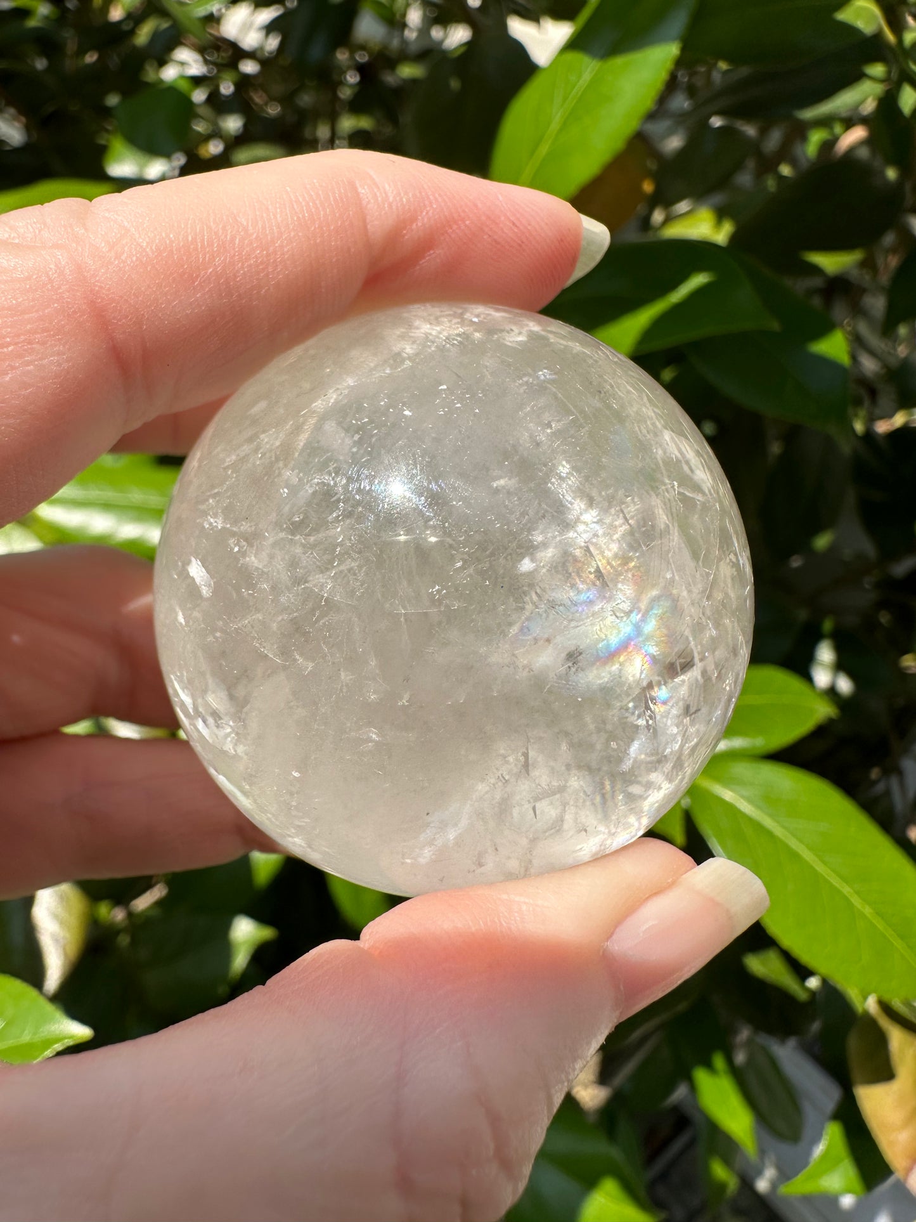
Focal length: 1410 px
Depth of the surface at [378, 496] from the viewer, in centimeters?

12.2cm

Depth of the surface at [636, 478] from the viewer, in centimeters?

12.6cm

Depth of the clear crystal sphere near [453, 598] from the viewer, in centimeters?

12.0cm

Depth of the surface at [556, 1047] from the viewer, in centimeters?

12.6cm

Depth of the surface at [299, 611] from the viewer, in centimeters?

12.3cm

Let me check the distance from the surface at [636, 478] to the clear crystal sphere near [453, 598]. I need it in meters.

0.021m

